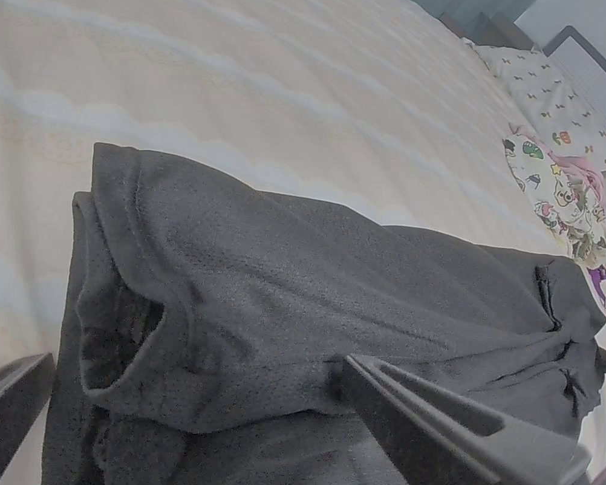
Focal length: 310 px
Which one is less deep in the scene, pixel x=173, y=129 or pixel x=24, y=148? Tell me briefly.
Pixel x=24, y=148 sits closer.

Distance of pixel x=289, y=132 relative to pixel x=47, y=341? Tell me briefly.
roughly 0.152 m

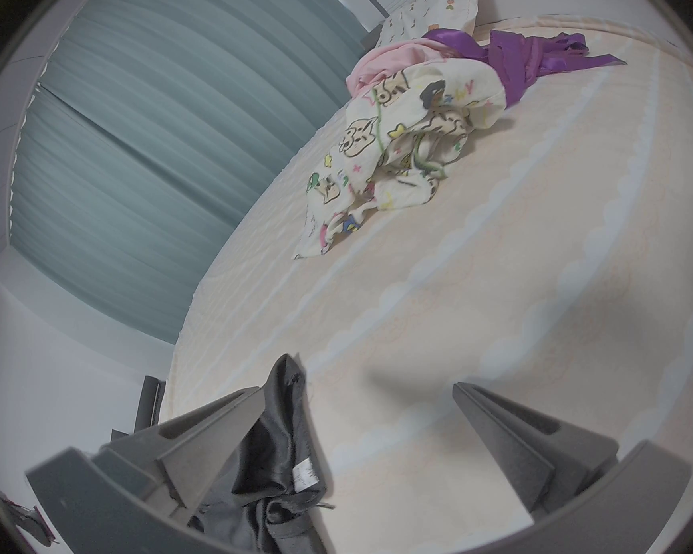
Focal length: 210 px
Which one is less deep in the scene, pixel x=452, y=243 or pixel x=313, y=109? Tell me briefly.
Pixel x=452, y=243 sits closer.

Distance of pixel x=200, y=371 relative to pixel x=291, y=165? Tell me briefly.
roughly 0.865 m

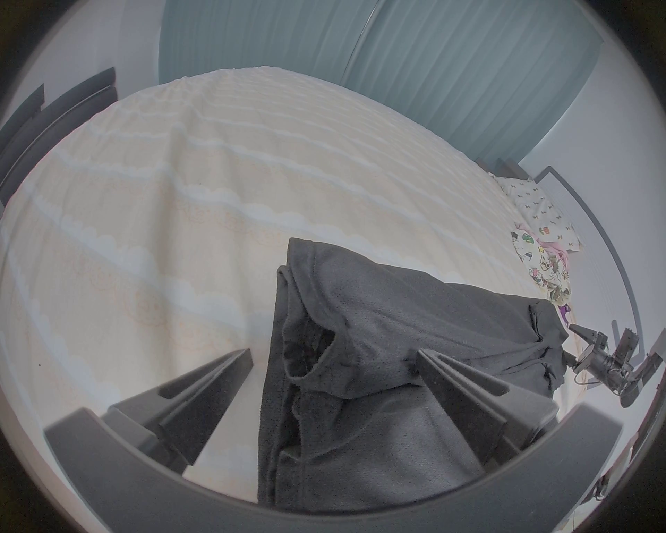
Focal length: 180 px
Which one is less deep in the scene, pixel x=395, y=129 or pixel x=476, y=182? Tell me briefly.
Pixel x=395, y=129 sits closer.

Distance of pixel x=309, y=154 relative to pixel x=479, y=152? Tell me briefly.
roughly 1.831 m

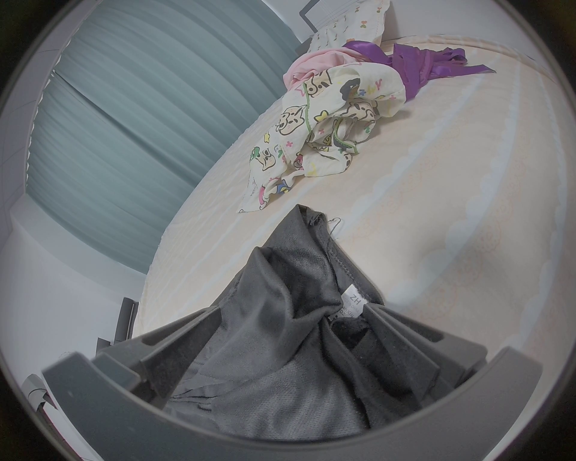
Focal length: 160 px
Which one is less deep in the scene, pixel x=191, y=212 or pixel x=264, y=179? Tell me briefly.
Pixel x=264, y=179 sits closer.

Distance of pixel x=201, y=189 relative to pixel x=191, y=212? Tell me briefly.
roughly 0.199 m

